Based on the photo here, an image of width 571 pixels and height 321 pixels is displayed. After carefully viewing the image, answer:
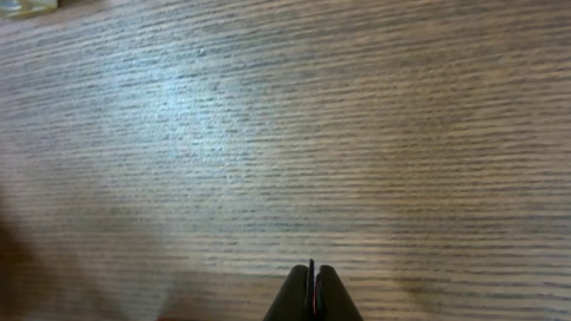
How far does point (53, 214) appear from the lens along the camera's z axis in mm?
168

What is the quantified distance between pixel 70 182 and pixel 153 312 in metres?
0.06

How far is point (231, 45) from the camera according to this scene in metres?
0.13

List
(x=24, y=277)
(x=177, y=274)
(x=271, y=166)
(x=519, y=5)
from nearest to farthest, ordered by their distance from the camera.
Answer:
(x=519, y=5) < (x=271, y=166) < (x=177, y=274) < (x=24, y=277)

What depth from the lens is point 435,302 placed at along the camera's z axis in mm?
115

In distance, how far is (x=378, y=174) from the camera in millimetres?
116

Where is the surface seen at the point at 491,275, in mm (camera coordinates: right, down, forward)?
(60, 33, 108)

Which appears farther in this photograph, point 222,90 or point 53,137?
point 53,137

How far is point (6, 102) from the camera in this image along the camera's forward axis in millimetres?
170

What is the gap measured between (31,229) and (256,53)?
0.425 feet

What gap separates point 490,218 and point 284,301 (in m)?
0.07

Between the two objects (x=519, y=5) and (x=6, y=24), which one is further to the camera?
(x=6, y=24)

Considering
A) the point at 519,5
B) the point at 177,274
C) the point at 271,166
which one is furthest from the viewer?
the point at 177,274

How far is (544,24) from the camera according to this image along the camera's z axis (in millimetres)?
94

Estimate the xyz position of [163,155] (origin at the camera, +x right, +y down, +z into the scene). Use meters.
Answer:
(-0.044, -0.002, 0.144)

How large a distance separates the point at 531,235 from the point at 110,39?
156mm

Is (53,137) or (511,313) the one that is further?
(53,137)

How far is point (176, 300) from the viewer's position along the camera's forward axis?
0.15m

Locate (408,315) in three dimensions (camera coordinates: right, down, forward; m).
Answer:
(0.039, 0.048, 0.119)

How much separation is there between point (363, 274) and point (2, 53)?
0.17 m

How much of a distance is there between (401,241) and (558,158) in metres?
0.05

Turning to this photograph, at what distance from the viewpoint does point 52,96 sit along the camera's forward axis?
16.0cm

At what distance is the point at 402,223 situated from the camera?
0.378 feet
